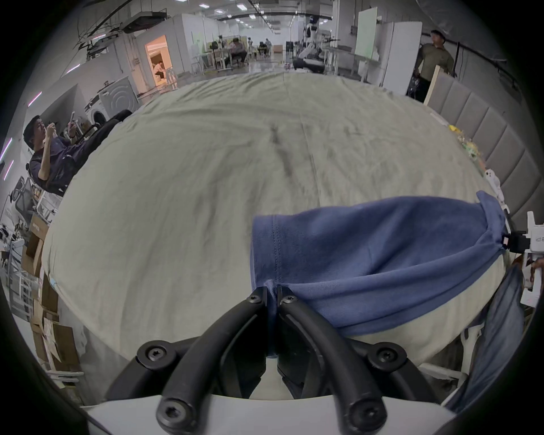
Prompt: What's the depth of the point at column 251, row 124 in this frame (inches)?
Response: 10.7 inches.

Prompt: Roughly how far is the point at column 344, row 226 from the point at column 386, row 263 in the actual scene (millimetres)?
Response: 59 millimetres.

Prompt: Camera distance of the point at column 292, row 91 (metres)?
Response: 0.394 metres.

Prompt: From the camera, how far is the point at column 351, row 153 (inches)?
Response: 8.8 inches.

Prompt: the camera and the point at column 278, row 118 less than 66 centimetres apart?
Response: Yes.

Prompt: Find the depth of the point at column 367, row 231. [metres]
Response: 0.135 metres.

